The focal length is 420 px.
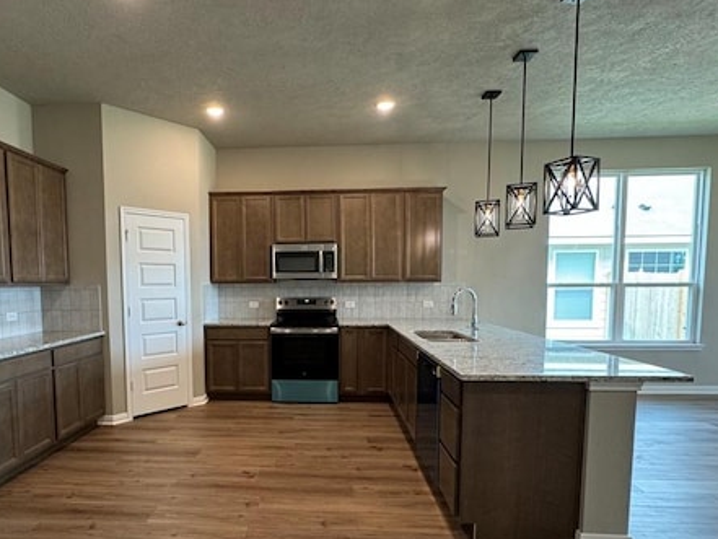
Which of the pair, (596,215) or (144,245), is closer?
(144,245)

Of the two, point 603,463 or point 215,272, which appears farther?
point 215,272

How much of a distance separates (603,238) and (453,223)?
1779mm

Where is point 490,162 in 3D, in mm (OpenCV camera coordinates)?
(1494, -1230, 5460)

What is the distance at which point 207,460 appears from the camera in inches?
117

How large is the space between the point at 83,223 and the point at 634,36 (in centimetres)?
447

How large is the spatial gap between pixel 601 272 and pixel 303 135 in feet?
12.8

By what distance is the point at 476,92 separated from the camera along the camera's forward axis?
156 inches

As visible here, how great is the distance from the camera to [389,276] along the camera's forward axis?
503 centimetres

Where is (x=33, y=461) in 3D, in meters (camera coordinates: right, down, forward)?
(-2.44, 1.44, 2.69)

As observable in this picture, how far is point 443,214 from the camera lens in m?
5.36

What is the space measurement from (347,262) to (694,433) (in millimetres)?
3585

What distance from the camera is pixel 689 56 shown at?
141 inches

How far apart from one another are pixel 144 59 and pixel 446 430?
3.27m

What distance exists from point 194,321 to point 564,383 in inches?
140

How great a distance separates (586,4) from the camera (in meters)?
2.81

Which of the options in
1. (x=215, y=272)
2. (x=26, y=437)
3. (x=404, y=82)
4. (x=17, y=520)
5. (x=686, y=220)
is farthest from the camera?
(x=686, y=220)

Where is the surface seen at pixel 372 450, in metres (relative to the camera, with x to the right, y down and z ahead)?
(0.08, 1.48, 3.33)

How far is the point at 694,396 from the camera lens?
536 cm

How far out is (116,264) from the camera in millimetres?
3699

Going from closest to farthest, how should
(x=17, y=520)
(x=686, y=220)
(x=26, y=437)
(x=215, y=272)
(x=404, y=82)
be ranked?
1. (x=17, y=520)
2. (x=26, y=437)
3. (x=404, y=82)
4. (x=215, y=272)
5. (x=686, y=220)

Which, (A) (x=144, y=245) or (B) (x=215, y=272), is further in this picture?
(B) (x=215, y=272)

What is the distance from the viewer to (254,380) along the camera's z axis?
4.55m
